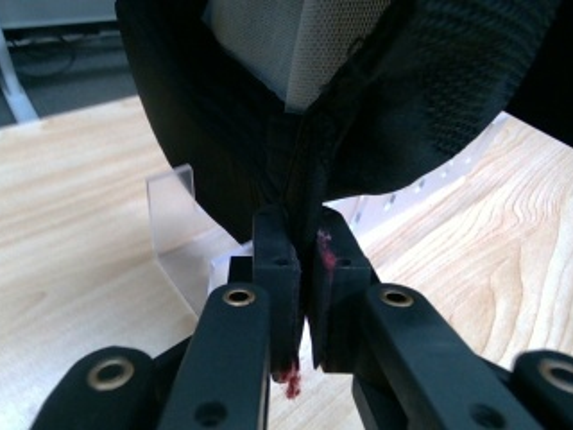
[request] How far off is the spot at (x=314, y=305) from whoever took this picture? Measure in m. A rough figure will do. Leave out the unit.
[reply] 0.09
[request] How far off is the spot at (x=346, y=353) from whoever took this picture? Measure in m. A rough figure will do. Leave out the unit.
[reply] 0.08
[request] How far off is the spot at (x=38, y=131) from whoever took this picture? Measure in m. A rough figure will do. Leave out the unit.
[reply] 0.31
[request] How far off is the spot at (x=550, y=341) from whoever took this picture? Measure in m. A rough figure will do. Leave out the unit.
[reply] 0.27
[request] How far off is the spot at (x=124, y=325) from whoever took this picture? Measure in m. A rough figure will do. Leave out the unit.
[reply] 0.22
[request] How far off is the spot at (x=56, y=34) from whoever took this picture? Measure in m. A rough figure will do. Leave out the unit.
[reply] 1.64
